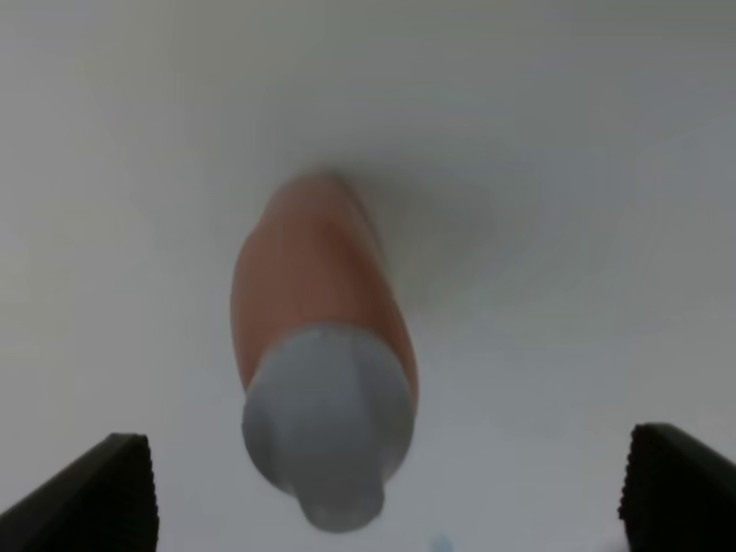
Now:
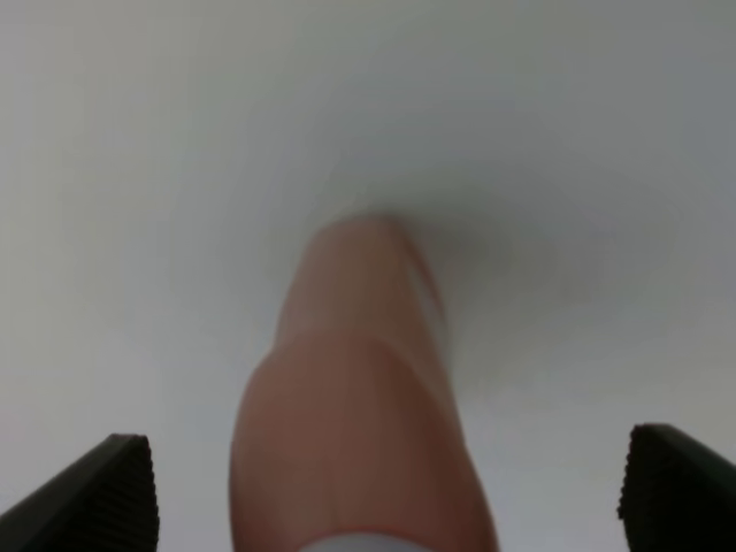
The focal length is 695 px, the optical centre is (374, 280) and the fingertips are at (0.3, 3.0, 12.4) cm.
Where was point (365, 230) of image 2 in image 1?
[314, 182]
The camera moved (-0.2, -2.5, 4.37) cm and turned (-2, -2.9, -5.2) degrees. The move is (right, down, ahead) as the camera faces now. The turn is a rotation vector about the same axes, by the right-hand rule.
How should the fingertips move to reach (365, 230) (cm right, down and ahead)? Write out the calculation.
In image 1: (314, 182)
Lens distortion: small
With the camera's turn undone = (314, 182) rotated by (2, 2.9, 5.2) degrees = (359, 154)
Shift in y = 154 - 230 = -76 px
Pixels from centre = 154 - 280 = -126 px
Depth = (focal length · move down - pixels from centre · move ahead) / shift = (695 · (-2.5) - (-126) · 4.37) / (-76) = (-1737.5 - (-550.62)) / (-76) = -1186.88 / (-76) = 15.6 cm
Right of the camera = (x - centre x) · depth / focal length = (365 - 374) · 15.6 / 695 = -0.2 cm
Down from the camera = (y - centre y) · depth / focal length = (230 - 280) · 15.6 / 695 = -1.1 cm
Offset = (right, down, depth) - fingertips = (-0.2, -1.1, 15.6) - (0.3, 3.0, 12.4) = (-0.5, -4.1, 3.2) cm
Would closing now pinch that exact spot? no
